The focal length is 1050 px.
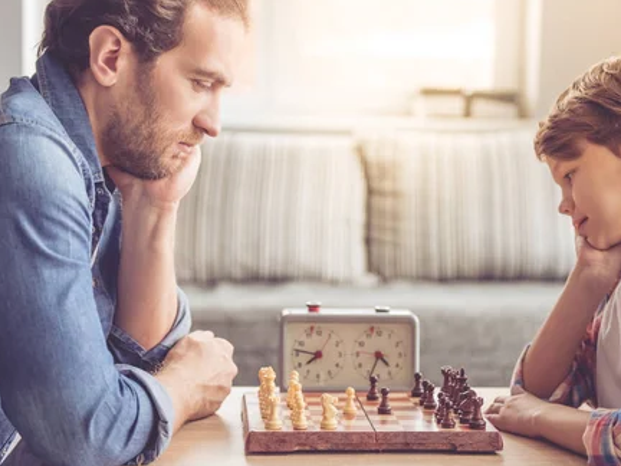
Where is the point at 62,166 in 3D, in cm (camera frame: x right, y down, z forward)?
(-33, -9, 142)

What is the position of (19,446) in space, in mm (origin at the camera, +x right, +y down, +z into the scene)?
(-485, 356, 1767)

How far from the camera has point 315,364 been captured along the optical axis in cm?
186

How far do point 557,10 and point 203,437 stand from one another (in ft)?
10.8

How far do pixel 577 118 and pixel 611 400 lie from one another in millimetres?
465

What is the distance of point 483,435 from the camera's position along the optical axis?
56.8 inches

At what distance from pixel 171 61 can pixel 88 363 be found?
55 cm

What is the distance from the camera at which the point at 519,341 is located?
3.54 meters

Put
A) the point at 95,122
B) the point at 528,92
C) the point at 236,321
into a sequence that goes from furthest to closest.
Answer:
the point at 528,92, the point at 236,321, the point at 95,122

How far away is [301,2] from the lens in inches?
179

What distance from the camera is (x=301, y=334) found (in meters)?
1.86

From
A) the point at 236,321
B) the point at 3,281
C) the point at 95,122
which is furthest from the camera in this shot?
the point at 236,321

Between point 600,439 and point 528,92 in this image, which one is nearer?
point 600,439

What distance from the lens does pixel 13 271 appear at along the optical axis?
4.39ft

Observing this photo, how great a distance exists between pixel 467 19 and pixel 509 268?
125cm

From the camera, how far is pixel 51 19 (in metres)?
1.73

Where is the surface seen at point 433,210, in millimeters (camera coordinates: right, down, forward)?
(465, -84, 3963)

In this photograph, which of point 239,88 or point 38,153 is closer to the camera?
point 38,153

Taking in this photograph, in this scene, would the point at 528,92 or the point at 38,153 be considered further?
the point at 528,92

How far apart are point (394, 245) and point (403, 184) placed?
234 millimetres

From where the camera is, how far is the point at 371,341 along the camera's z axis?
186cm

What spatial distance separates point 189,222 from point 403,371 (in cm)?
211

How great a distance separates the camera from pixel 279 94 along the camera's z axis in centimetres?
461
